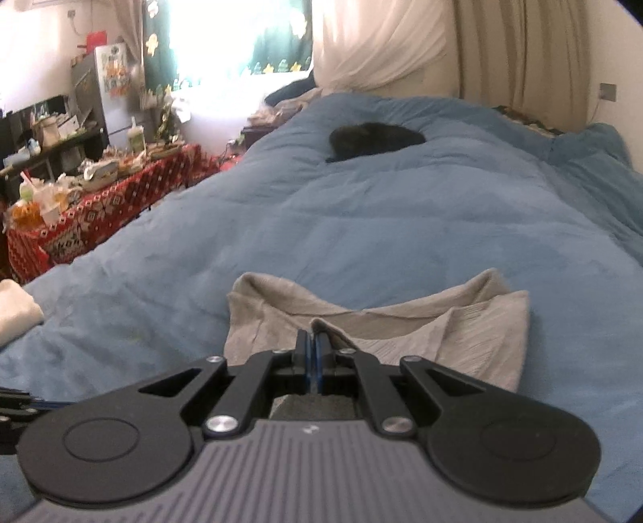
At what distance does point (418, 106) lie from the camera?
112.7cm

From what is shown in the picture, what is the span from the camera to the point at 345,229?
440 millimetres

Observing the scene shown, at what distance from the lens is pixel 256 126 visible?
5.525 ft

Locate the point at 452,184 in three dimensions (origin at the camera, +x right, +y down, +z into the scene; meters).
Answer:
(0.285, -0.170, 0.538)

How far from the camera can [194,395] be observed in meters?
0.07

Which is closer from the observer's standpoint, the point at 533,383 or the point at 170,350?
the point at 533,383

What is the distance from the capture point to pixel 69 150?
175.4cm

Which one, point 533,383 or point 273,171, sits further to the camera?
point 273,171

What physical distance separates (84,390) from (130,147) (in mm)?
1437

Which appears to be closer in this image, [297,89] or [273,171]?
[273,171]

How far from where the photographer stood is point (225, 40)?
5.170 feet

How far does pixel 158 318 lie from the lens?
1.021ft

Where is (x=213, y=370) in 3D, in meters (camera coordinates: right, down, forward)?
(-0.032, 0.033, 0.089)

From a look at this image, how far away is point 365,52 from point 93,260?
64.10 inches

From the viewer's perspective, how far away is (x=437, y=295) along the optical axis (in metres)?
0.27

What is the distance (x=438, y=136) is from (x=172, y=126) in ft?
7.39

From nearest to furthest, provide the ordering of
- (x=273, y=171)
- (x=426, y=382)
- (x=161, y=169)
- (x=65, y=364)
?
1. (x=426, y=382)
2. (x=65, y=364)
3. (x=273, y=171)
4. (x=161, y=169)

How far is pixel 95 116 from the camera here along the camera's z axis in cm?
182.9

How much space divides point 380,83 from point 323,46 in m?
0.41

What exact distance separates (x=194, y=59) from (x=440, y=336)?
2437mm

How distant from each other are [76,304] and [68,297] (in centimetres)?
3.6

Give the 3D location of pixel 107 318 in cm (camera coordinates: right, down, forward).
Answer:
(-24.4, 5.9, 29.4)

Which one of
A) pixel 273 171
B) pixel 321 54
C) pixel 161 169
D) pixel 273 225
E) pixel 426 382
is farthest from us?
pixel 321 54
